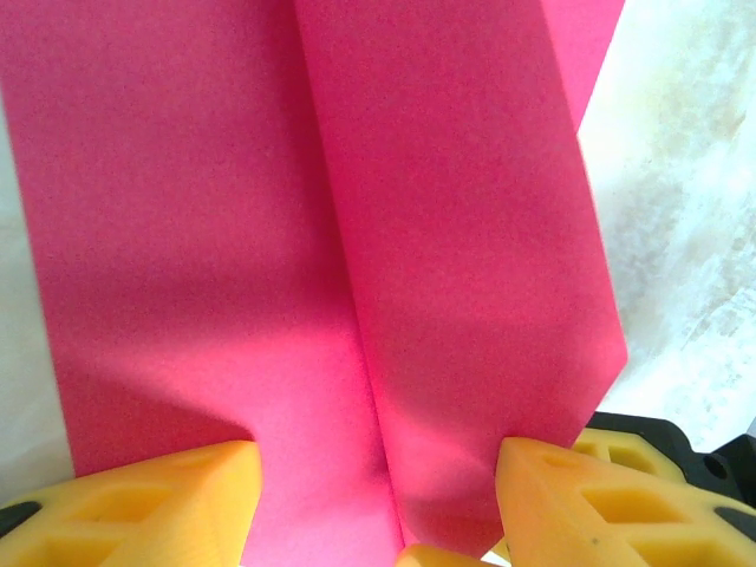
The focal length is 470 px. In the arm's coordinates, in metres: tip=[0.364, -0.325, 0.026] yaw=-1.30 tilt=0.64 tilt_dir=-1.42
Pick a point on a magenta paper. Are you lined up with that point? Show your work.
Magenta paper: at (461, 236)
Spot straight below the gripper: (349, 429)
Offset right in the image ≈ 0.017 m
Offset up in the image ≈ 0.045 m
Image right, in the arm's axes = (cos(yaw), sin(yaw)) = (cos(-1.30), sin(-1.30)) = (0.267, -0.964)
Image up, in the arm's axes = (-sin(yaw), cos(yaw)) = (0.964, 0.267)
Move = offset right * image right + offset up * image up = 0.017 * (0.267, -0.964) + 0.045 * (0.964, 0.267) = (0.048, -0.004) m
New position = tip + move = (0.364, -0.325) + (0.048, -0.004) = (0.412, -0.329) m
Distance to move = sqrt(0.048^2 + (-0.004)^2) = 0.048 m
Lined up (within 0.02 m)? 0.048 >= 0.02, so no
